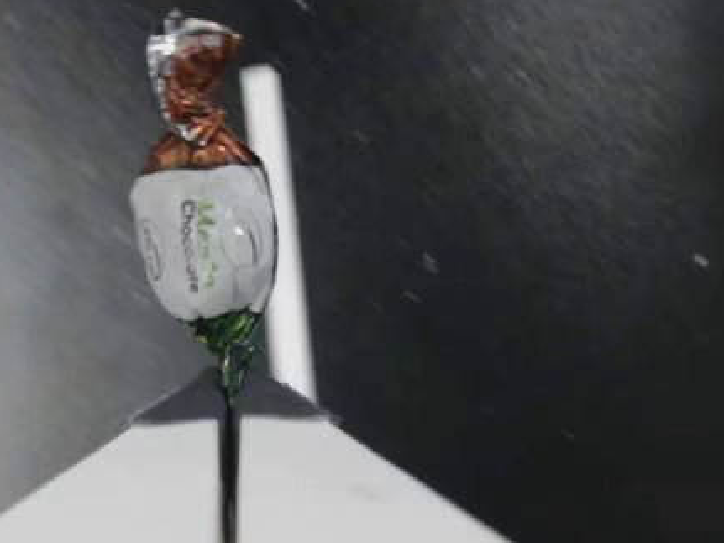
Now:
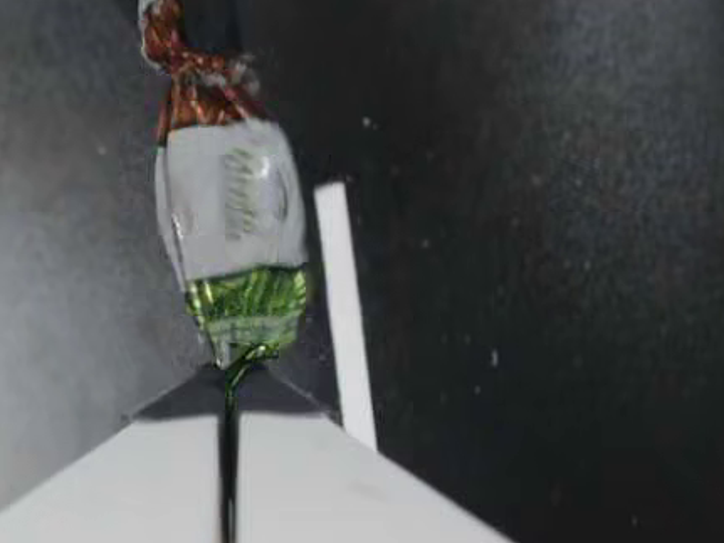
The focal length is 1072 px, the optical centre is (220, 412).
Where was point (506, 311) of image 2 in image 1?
[444, 211]
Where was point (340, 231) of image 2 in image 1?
[271, 121]
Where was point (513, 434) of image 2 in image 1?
[447, 340]
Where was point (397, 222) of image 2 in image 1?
[332, 113]
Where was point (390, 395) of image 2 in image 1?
[320, 298]
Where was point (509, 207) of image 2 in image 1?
[450, 100]
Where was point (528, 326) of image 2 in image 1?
[466, 227]
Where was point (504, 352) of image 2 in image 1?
[441, 254]
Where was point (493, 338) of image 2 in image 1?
[429, 239]
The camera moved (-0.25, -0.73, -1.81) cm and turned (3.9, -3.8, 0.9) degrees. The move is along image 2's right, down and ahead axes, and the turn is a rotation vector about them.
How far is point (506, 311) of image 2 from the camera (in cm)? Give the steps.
Same point in image 1: (444, 211)
Lens distortion: small
With the camera's turn undone = (444, 211) rotated by (-3.9, 3.8, -0.9) degrees = (514, 279)
Shift in y = 279 − 311 = -32 px
Pixels from centre = 279 − 412 = -133 px
Depth = (focal length × move down − pixels from centre × move ahead) ÷ shift = (1072 × (-0.73) − (-133) × (-1.81)) ÷ (-32) = (-782.56 − 240.73) ÷ (-32) = -1023.29 ÷ (-32) = 32.0 cm
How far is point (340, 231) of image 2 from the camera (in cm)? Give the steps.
Same point in image 1: (271, 121)
Lens distortion: small
With the camera's turn undone = (271, 121) rotated by (-3.9, 3.8, -0.9) degrees = (337, 195)
Shift in y = 195 − 231 = -36 px
Pixels from centre = 195 − 412 = -217 px
Depth = (focal length × move down − pixels from centre × move ahead) ÷ shift = (1072 × (-0.73) − (-217) × (-1.81)) ÷ (-36) = (-782.56 − 392.77) ÷ (-36) = -1175.33 ÷ (-36) = 32.6 cm
